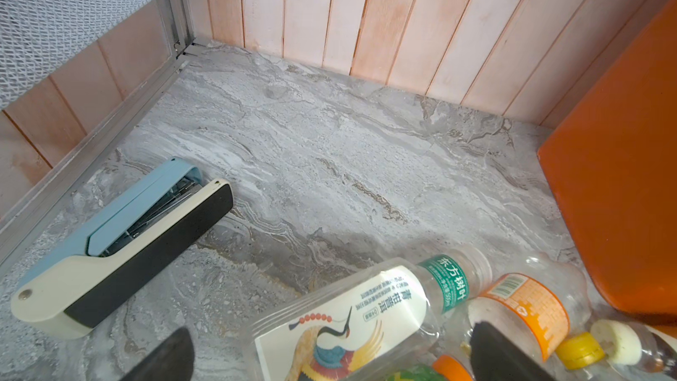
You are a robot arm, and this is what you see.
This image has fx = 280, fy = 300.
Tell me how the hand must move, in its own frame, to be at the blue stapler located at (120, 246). left 159 millimeters / down 50 millimeters / forward 111 millimeters
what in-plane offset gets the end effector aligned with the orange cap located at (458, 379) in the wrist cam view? right 85 millimeters / down 106 millimeters
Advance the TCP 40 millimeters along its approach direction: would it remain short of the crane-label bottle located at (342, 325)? yes
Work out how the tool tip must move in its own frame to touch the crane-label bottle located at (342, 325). right 8 millimeters / down 69 millimeters / forward 60 millimeters
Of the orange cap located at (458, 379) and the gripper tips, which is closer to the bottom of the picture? the orange cap located at (458, 379)
